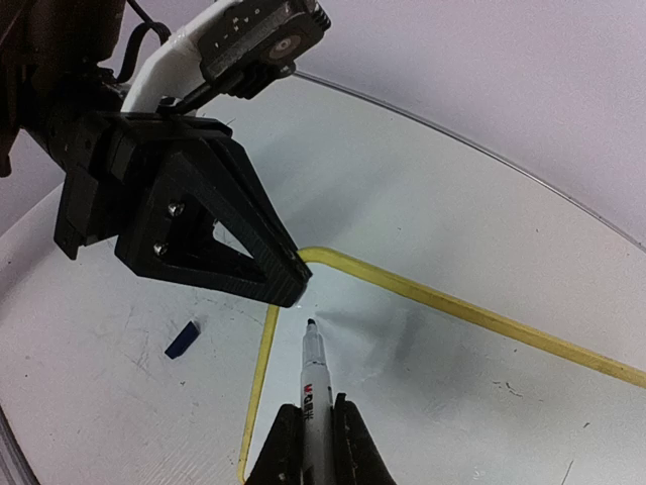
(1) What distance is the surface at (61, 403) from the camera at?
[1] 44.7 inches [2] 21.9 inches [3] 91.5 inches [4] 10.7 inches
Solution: [4] 10.7 inches
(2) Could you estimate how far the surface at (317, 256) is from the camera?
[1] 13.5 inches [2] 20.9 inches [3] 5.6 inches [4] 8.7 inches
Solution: [3] 5.6 inches
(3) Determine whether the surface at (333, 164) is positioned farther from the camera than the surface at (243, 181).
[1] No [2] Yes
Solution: [2] Yes
